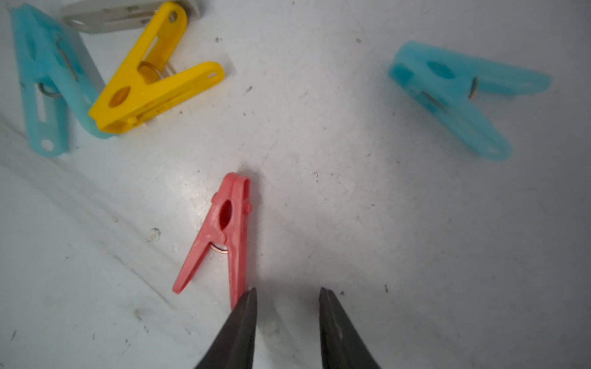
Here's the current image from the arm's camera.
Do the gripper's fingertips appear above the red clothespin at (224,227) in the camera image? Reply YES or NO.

NO

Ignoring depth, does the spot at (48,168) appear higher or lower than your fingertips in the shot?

higher

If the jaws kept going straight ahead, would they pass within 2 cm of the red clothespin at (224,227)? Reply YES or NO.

NO

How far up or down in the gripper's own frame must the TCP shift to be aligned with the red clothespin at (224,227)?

up by 3.3 cm

